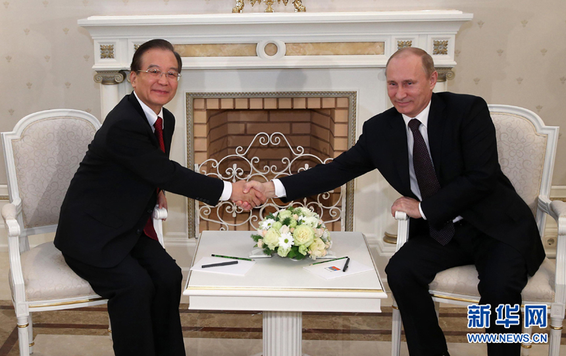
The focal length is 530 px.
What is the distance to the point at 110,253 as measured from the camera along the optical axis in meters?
2.14

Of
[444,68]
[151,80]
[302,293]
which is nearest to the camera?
[302,293]

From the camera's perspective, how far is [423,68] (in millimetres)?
2277

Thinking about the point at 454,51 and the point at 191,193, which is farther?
the point at 454,51

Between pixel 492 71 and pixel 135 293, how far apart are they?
279cm

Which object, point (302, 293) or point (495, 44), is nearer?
point (302, 293)

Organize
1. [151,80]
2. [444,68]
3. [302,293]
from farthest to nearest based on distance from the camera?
[444,68] → [151,80] → [302,293]

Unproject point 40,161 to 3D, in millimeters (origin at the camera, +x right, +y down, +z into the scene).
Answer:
(-1164, -79, 2551)

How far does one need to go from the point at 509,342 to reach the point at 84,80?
3.10 meters

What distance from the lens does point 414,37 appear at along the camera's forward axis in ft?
10.3

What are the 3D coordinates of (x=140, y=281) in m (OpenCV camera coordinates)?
(-0.56, 0.41, 2.10)

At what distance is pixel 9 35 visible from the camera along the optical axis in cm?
367

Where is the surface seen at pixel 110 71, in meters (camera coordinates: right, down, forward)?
(-1.05, -0.65, 3.22)

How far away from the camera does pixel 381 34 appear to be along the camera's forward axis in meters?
3.15

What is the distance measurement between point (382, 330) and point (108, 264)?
1531 millimetres

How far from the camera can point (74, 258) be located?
7.18 feet

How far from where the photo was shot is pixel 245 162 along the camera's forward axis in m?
3.93

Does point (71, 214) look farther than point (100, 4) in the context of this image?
No

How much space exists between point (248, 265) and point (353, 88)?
5.26 ft

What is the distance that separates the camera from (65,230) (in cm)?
221

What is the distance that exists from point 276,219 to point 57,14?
7.90 feet

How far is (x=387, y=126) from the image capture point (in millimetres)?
2453

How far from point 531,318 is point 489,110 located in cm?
101
